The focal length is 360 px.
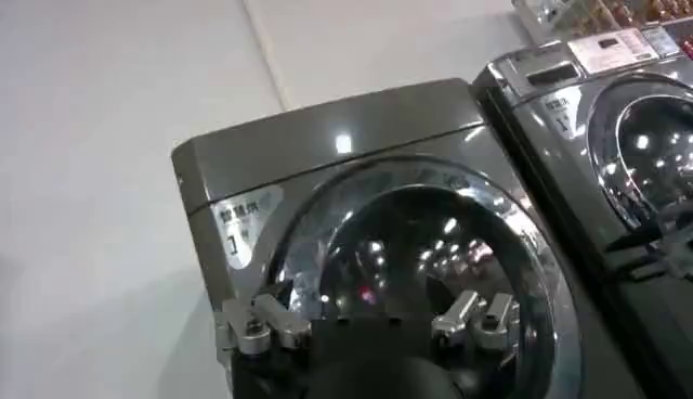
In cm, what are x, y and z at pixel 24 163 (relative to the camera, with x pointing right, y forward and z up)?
(-117.4, 129.0, 14.9)

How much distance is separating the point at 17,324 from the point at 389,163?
126.6 centimetres

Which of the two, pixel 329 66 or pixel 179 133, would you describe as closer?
pixel 179 133

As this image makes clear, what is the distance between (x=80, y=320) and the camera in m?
1.145

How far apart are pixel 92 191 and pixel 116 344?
0.557 meters

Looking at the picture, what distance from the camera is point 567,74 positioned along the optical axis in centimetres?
86.7

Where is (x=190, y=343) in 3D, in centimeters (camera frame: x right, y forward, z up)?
(-52.8, 119.2, -46.5)

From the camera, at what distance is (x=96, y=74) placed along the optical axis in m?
1.485

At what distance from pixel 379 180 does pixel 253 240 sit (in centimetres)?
24.1

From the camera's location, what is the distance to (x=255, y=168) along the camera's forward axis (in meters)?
0.637

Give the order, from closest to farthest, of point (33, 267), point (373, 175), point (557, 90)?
point (373, 175), point (557, 90), point (33, 267)

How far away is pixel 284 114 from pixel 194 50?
122.6cm

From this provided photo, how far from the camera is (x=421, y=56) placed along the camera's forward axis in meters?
1.943

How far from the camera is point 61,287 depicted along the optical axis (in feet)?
3.829

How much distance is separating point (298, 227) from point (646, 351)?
0.726 metres

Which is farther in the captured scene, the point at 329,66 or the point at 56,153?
the point at 329,66

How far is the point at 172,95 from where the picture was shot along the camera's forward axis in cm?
152.2

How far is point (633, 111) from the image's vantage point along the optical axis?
0.880m

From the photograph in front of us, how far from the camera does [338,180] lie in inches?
25.22

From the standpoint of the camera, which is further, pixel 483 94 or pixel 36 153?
pixel 36 153

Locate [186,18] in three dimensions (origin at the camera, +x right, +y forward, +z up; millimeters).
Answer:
(-766, 1690, 880)

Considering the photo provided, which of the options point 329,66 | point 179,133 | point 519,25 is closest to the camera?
point 179,133

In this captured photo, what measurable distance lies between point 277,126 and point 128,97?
115.4 cm
